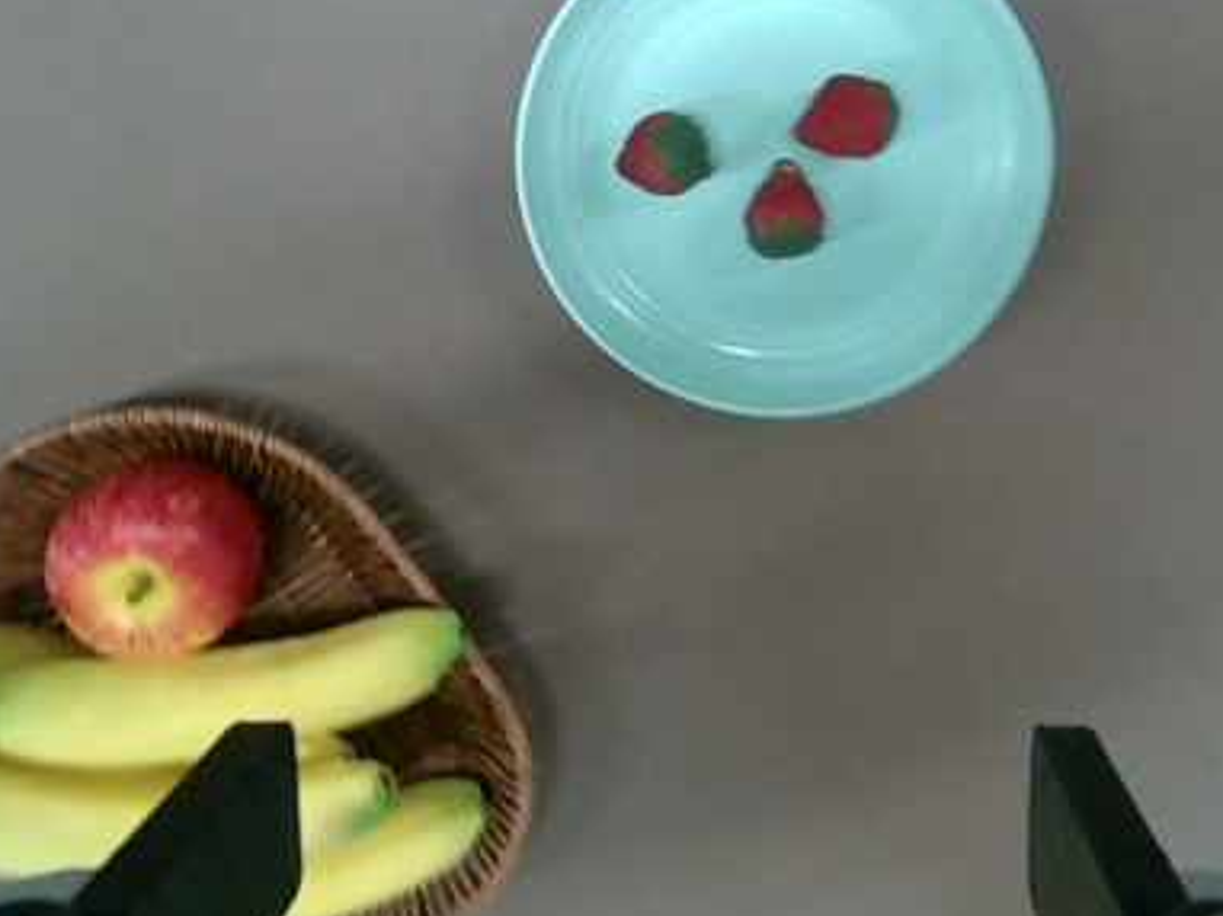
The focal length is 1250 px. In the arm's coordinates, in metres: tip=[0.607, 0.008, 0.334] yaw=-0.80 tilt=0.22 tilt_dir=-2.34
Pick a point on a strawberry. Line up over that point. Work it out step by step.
Strawberry: pixel (782, 219)
Going straight down, the gripper lands at: (711, 183)
Gap right in the picture ~ 0.026 m
Gap up in the picture ~ -0.007 m
Picture right, in the arm's axes = (cos(yaw), sin(yaw)) = (cos(-0.80), sin(-0.80)) = (0.697, -0.717)
Picture up, in the arm's axes = (-sin(yaw), cos(yaw)) = (0.717, 0.697)
Move = gap right * picture right + gap up * picture up = 0.026 * (0.697, -0.717) + (-0.007) * (0.717, 0.697) = (0.013, -0.024) m
New position = tip + move = (0.607, 0.008) + (0.013, -0.024) = (0.620, -0.016) m
Distance to move = sqrt(0.013**2 + (-0.024)**2) = 0.027 m
Already lined up (within 0.02 m)? 0.027 >= 0.02, so no
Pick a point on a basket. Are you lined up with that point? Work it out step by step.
Basket: pixel (340, 565)
Going straight down, the gripper lands at: (711, 183)
Gap right in the picture ~ -0.158 m
Gap up in the picture ~ -0.154 m
Picture right, in the arm's axes = (cos(yaw), sin(yaw)) = (cos(-0.80), sin(-0.80)) = (0.697, -0.717)
Picture up, in the arm's axes = (-sin(yaw), cos(yaw)) = (0.717, 0.697)
Move = gap right * picture right + gap up * picture up = -0.158 * (0.697, -0.717) + (-0.154) * (0.717, 0.697) = (-0.221, 0.006) m
New position = tip + move = (0.607, 0.008) + (-0.221, 0.006) = (0.386, 0.014) m
Distance to move = sqrt((-0.221)**2 + 0.006**2) = 0.221 m
Lined up (within 0.02 m)? 0.221 >= 0.02, so no
